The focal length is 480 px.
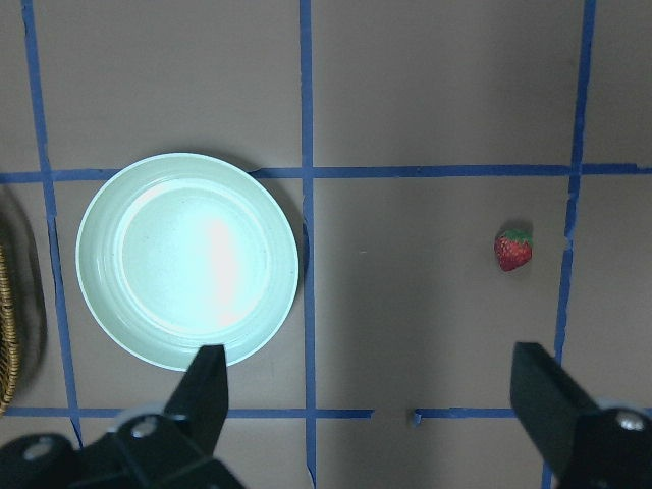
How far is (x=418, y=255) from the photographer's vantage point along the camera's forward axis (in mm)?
438

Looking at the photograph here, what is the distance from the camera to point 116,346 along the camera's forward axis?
46.1 cm

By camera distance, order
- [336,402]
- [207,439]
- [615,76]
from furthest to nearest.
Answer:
1. [336,402]
2. [615,76]
3. [207,439]

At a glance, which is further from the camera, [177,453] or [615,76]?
[615,76]

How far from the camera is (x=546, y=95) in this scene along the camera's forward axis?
0.409 meters

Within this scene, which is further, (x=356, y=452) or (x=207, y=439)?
(x=356, y=452)

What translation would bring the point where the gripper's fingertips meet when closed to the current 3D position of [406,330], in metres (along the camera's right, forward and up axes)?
(0.058, 0.293, -0.045)

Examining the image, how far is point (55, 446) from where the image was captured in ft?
0.307

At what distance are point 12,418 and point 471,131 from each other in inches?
20.64

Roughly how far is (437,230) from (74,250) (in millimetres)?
335

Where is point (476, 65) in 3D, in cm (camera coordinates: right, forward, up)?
(12.1, 40.5, 15.0)

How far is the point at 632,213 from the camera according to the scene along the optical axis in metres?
0.428

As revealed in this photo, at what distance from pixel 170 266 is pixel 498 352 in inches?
12.56

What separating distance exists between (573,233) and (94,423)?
0.498 meters

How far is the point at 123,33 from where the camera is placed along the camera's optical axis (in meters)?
0.405

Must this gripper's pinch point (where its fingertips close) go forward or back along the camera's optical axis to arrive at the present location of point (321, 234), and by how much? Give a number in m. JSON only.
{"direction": "forward", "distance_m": 0.276}

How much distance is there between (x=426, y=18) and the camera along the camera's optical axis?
39.8 cm

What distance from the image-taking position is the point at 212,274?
17.30 inches

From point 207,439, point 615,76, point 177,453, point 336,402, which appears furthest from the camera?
point 336,402

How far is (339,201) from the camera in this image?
1.409 ft

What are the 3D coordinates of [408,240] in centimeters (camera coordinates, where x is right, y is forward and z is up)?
(6.7, 43.5, 0.1)

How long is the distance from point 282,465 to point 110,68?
0.408m

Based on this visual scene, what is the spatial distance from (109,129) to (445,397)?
15.73 inches

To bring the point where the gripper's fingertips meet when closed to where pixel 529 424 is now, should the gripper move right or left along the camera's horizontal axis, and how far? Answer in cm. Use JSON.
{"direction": "right", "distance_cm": 4.3}

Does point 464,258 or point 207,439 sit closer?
point 207,439

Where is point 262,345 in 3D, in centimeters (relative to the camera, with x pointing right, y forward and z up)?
(-6.5, 43.1, -9.4)

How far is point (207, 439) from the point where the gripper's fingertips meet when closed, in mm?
59
